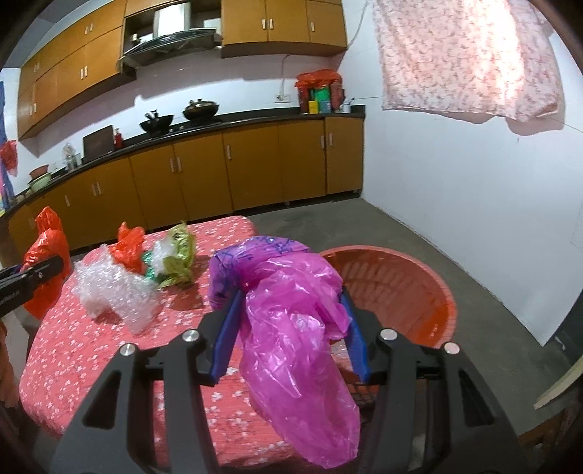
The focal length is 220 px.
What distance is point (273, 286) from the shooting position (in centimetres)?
10.4

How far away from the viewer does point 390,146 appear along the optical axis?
56.99 inches

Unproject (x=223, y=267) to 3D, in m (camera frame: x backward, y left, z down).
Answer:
(-0.114, 0.035, 0.015)

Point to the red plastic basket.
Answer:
[430, 292]

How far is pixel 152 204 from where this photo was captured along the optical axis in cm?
152.2

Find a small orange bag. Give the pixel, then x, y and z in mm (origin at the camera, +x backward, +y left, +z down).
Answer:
(129, 248), at (-342, 301, 20)

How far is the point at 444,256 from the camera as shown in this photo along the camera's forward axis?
3.771 ft

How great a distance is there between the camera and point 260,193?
1.749 m

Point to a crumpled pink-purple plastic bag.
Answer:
(292, 328)

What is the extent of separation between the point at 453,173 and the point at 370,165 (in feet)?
2.821

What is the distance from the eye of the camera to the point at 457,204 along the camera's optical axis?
3.235 feet

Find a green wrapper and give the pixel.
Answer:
(180,255)

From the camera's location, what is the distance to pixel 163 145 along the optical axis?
1.353 meters

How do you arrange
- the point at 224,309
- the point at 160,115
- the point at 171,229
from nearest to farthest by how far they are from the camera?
1. the point at 224,309
2. the point at 171,229
3. the point at 160,115

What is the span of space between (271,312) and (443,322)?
30.2 centimetres

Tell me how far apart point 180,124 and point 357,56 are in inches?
66.27

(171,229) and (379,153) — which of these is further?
(379,153)

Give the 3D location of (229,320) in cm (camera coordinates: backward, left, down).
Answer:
(-8.5, 2.5, 3.4)

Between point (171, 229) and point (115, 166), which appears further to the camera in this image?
point (115, 166)

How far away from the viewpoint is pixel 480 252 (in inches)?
34.47

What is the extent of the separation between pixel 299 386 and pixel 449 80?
1383 mm
